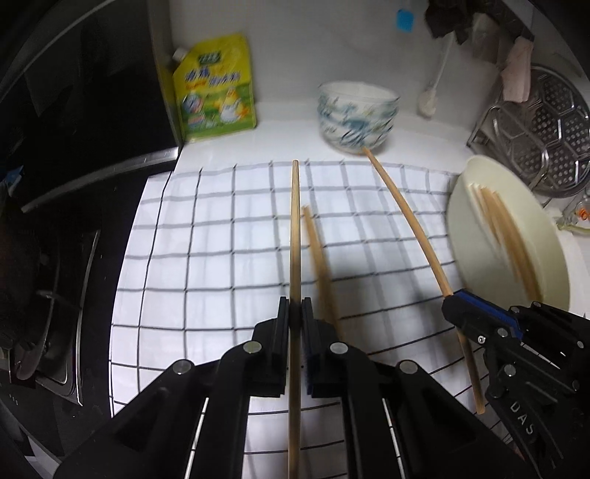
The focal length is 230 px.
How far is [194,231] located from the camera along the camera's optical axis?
232 millimetres

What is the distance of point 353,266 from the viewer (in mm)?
225

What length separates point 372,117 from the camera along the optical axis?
0.244 meters

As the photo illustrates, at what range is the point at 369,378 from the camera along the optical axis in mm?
62

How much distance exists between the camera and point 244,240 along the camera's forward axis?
9.13 inches

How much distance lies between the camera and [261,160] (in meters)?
0.304

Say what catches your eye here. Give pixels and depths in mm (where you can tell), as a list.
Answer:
- checked cloth (221,240): 230 mm
- steamer plate (542,136)
- wooden chopstick (295,228)
- dark stove (65,257)

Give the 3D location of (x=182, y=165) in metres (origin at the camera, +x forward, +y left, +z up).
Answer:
(0.296, 0.169, 0.122)

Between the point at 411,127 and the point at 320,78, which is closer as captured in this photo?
the point at 320,78

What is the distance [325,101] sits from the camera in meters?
0.258

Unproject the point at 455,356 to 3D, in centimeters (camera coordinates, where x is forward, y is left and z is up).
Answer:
(17.7, -17.3, -11.8)

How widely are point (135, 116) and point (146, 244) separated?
8.04 inches

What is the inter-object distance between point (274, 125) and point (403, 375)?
1.322ft

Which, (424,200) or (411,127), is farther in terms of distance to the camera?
(411,127)

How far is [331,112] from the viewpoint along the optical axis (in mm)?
262

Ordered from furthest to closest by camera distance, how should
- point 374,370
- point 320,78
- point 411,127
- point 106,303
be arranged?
point 411,127, point 320,78, point 106,303, point 374,370

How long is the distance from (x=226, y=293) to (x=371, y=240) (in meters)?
0.164

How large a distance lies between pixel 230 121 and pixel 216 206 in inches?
6.91
